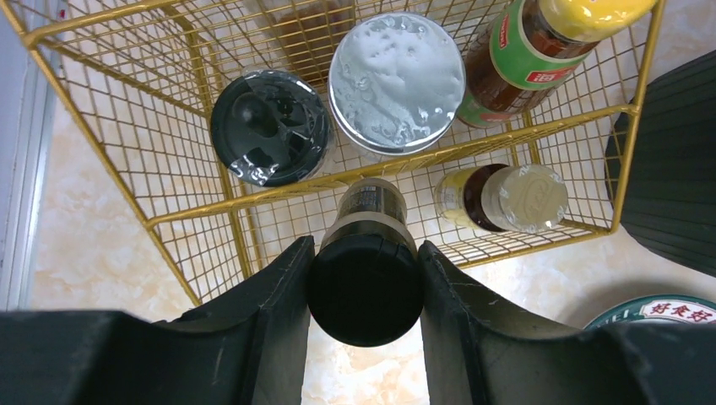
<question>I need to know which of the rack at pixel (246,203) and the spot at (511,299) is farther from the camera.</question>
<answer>The spot at (511,299).</answer>
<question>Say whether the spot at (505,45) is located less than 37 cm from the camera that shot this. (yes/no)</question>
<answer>Yes.</answer>
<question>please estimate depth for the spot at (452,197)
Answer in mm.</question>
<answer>Roughly 225 mm.</answer>
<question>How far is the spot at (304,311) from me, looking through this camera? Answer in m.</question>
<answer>Roughly 0.119 m.</answer>
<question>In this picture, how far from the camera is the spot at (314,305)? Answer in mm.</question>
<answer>Roughly 122 mm.</answer>
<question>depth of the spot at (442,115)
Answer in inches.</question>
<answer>Roughly 5.9 in.</answer>
